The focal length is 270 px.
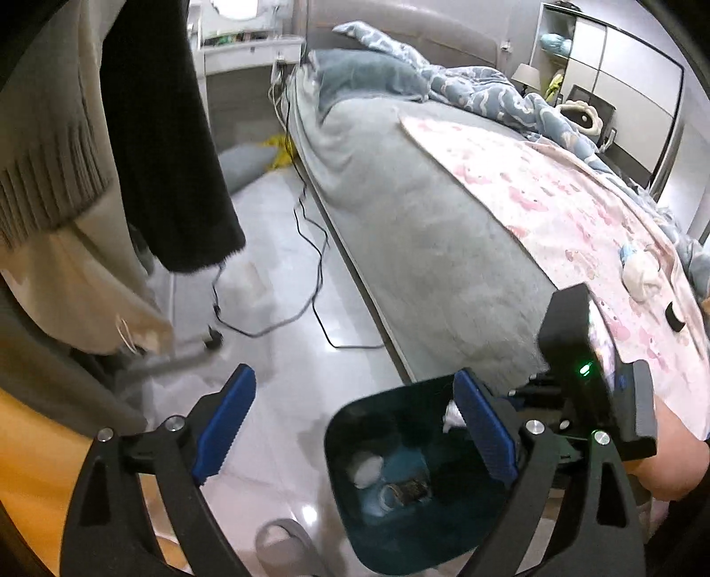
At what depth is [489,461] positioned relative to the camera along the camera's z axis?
7.0 cm

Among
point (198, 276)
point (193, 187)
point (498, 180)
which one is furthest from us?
point (198, 276)

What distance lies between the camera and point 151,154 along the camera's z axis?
23.5 cm

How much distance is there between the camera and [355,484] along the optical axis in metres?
0.420

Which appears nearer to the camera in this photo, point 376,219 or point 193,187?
point 193,187

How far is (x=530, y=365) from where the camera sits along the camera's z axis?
0.242 meters

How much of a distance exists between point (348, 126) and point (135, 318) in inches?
25.27

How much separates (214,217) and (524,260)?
0.408 metres

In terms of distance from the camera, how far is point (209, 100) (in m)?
1.053

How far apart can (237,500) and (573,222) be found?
77.1 centimetres

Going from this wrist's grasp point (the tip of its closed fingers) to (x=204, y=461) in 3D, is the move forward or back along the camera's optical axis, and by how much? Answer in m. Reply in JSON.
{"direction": "back", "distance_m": 0.072}

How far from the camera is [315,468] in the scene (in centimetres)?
46.3

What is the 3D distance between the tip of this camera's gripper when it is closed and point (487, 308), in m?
0.233

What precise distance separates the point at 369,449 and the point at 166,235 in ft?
1.684

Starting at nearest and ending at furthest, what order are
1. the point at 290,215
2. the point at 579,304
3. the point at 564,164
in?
the point at 579,304 → the point at 564,164 → the point at 290,215

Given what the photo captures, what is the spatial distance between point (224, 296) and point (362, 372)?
424 mm

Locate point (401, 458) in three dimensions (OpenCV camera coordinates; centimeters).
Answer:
(9.7, 32.7, 46.7)

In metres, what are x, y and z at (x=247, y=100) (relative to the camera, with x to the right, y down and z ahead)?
(-0.594, -1.095, 1.172)

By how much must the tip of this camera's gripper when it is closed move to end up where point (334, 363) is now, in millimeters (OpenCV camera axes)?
(-42, 124, 485)

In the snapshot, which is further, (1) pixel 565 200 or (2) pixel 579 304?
(1) pixel 565 200

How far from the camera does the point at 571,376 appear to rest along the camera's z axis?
99 mm

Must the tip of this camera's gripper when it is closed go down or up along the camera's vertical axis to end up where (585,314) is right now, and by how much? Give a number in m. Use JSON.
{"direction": "up", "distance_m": 0.024}

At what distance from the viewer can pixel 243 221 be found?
920 millimetres

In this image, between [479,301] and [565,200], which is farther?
[565,200]

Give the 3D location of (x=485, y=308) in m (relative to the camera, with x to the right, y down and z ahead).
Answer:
(0.159, 0.017, 0.300)

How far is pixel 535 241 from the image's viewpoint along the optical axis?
0.263m

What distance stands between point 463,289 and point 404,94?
0.787 meters
